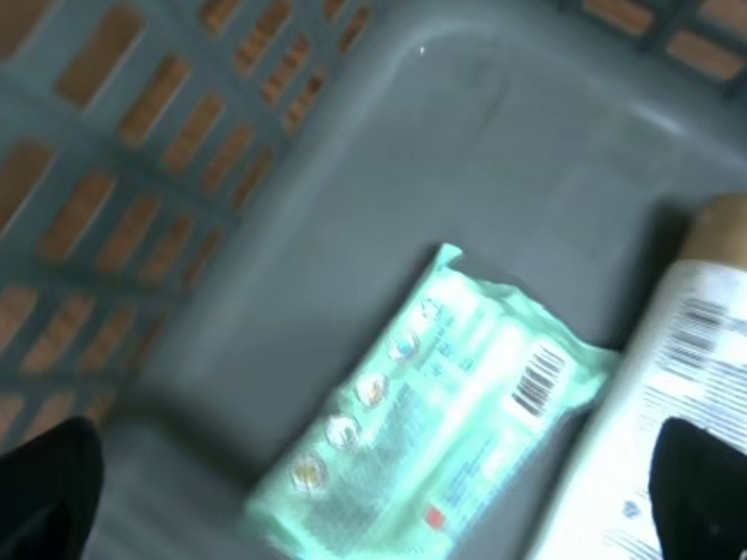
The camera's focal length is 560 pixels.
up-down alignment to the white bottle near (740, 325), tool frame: Down 23 mm.
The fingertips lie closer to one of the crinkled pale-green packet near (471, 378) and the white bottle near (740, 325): the crinkled pale-green packet.
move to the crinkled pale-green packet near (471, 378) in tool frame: Right 39 mm, then down 60 mm, then forward 93 mm.
